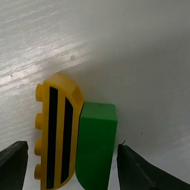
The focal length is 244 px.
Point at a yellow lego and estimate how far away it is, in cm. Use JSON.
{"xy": [57, 133], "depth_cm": 12.6}
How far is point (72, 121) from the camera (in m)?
0.123
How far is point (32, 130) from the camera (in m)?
0.162
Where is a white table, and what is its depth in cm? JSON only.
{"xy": [179, 45], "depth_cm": 13.7}
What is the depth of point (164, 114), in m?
0.151
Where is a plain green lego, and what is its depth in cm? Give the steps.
Position in the image: (97, 147)
Opposite edges: (77, 148), (113, 151)
Size in the image = √((113 − 77)² + (151 − 148)²) = 36 px
Actual size ≈ 1.8 cm
Depth = focal length × actual size / size in the image = 244 × 1.8 / 36 = 12.2 cm
